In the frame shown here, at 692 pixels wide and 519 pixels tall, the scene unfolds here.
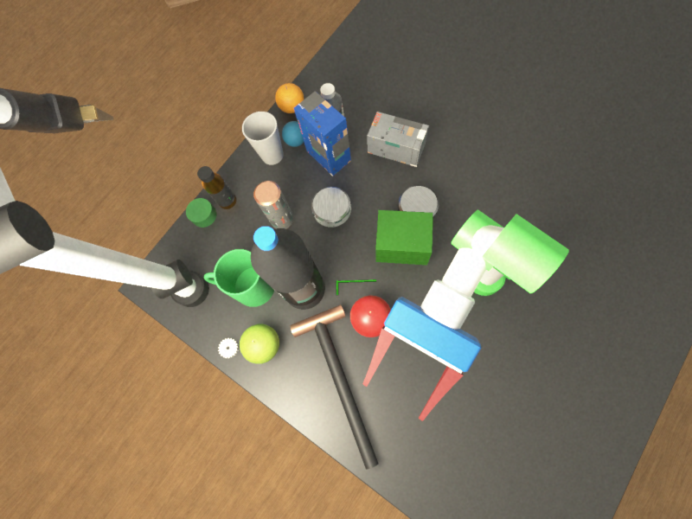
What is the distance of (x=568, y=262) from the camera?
819mm

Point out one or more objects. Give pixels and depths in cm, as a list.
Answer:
- hammer (338, 377): 76.1 cm
- box (323, 132): 77.4 cm
- cylinder (201, 212): 88.6 cm
- ball (292, 134): 90.4 cm

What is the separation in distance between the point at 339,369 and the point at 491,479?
33.1 centimetres

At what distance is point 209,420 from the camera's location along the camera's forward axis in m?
1.38

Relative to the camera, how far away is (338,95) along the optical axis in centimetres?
87.4

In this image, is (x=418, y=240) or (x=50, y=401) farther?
(x=50, y=401)

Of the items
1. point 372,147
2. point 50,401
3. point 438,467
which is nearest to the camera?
point 438,467

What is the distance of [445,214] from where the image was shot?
0.87 m

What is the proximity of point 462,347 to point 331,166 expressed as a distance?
535 millimetres

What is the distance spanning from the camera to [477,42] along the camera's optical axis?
1003 mm

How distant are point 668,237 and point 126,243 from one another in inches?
68.04

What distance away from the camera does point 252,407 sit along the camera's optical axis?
1379 mm

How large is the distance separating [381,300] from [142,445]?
3.682ft

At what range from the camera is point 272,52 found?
1844mm

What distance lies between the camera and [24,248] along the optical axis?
380mm

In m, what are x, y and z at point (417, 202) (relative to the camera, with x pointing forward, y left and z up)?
(0.847, -0.151, 0.120)

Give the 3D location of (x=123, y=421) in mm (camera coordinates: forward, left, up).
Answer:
(1399, 778, -566)

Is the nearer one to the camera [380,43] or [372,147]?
[372,147]
